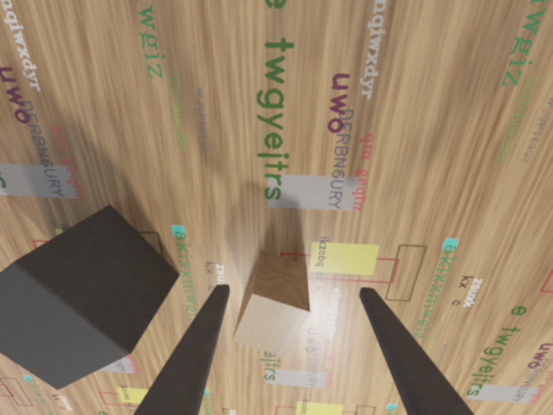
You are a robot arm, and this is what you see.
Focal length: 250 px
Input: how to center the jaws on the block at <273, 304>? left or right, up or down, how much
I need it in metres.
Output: 0.011 to the left; 0.010 down
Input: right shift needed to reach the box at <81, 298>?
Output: No.
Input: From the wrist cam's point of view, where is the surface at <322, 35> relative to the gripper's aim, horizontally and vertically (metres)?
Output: 0.012 to the right; 0.120 up
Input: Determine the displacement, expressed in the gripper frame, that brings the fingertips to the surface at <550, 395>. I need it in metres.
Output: 0.225 to the right; 0.140 down; 0.034 forward
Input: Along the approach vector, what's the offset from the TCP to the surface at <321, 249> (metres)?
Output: 0.040
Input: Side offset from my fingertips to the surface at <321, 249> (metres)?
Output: 0.020 to the right
